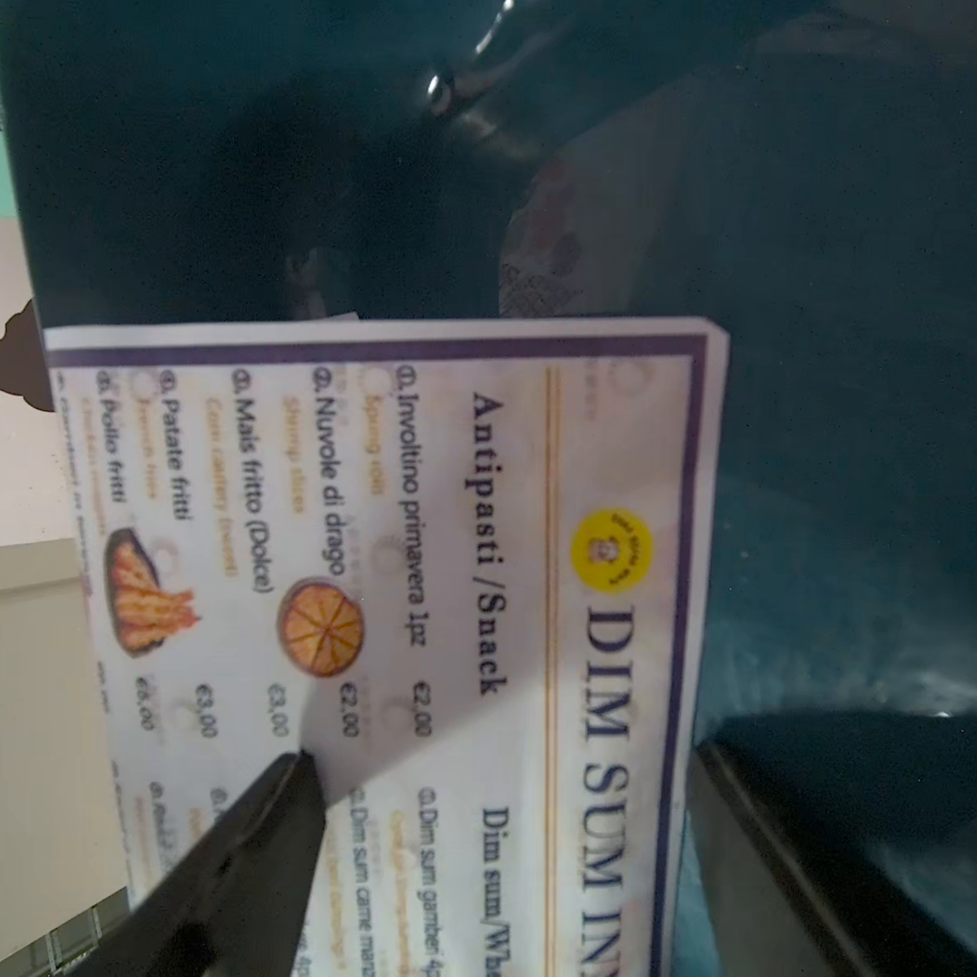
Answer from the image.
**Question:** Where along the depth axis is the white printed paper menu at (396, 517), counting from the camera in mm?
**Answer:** approx. 82mm

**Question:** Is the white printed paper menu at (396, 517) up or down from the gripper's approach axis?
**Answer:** up

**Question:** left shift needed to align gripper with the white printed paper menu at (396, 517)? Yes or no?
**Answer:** yes

